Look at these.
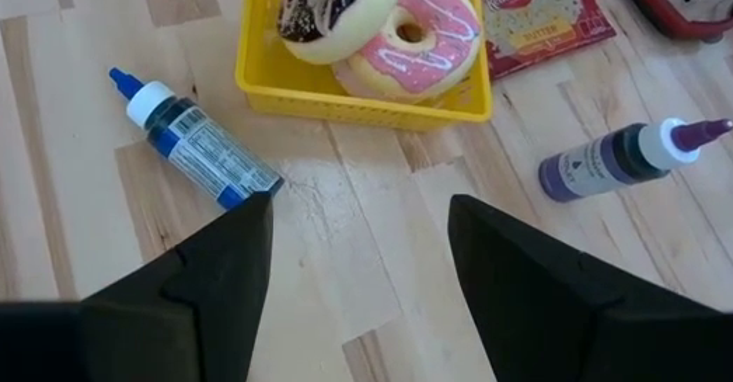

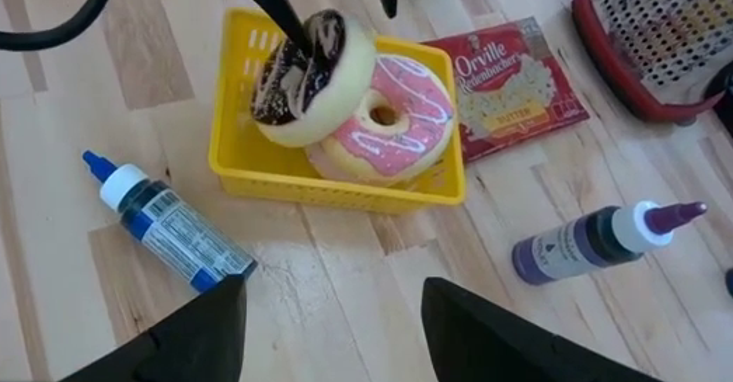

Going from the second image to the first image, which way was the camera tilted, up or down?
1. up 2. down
2.
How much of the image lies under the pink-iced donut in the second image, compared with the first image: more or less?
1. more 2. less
2.
